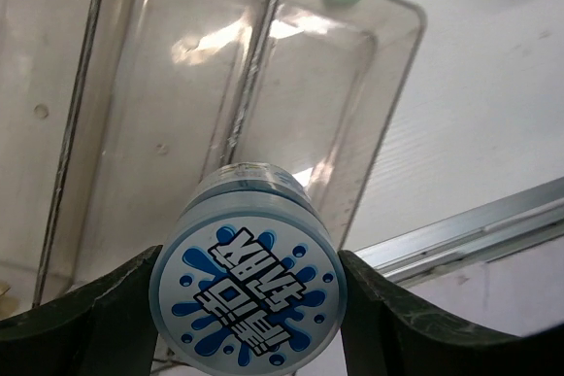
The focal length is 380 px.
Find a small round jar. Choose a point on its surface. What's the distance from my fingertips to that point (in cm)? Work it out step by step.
Where the fingertips would meet: at (251, 257), depth ≈ 14.9 cm
Small round jar: at (248, 283), depth ≈ 11.9 cm
Ahead = object depth - fingertip depth = 11.9 - 14.9 = -3.0 cm
Right of the fingertips ≈ 0.0 cm
Down from the fingertips ≈ 0.5 cm
Total distance = sqrt(ahead^2 + right^2 + down^2) = sqrt((-3.0)^2 + 0.0^2 + 0.5^2) = 3.0 cm
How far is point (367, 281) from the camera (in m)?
0.11
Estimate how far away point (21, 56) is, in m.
0.23
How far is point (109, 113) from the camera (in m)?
0.24
